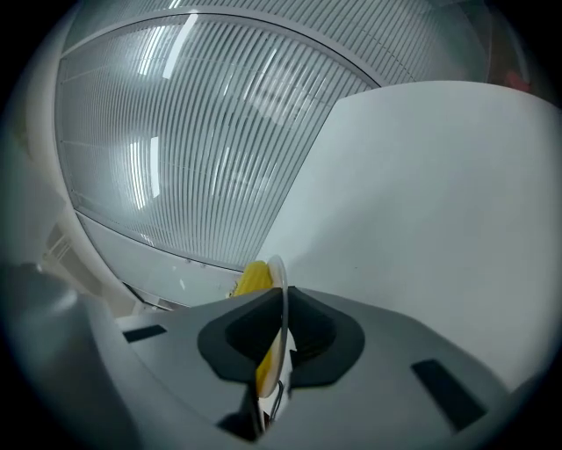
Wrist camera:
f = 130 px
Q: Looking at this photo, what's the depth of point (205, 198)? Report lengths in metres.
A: 0.500 m
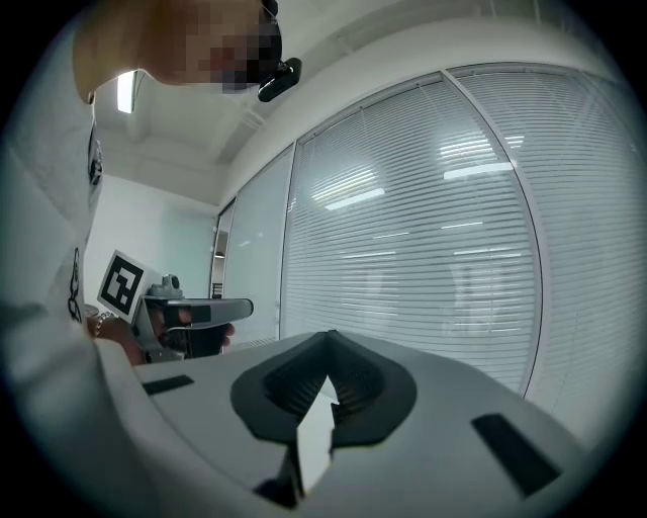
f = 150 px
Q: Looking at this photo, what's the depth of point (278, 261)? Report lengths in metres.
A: 0.921 m
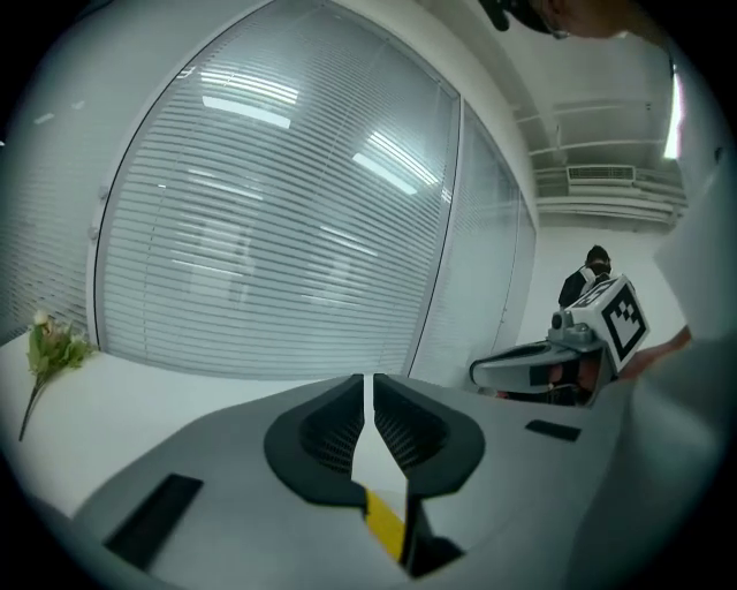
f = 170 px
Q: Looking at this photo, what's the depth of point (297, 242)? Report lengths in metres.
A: 0.428 m
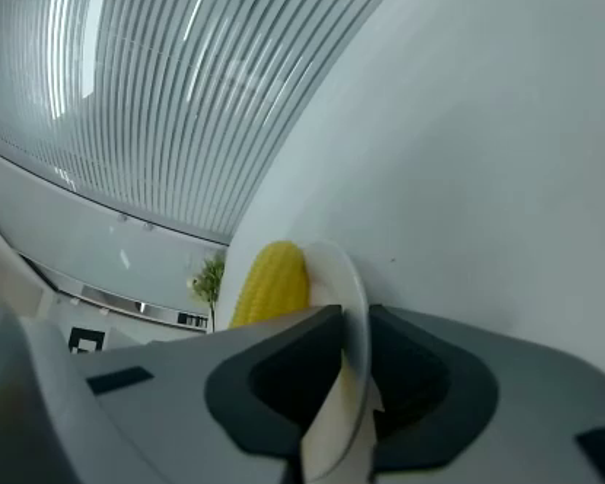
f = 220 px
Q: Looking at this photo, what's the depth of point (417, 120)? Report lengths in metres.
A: 0.111 m
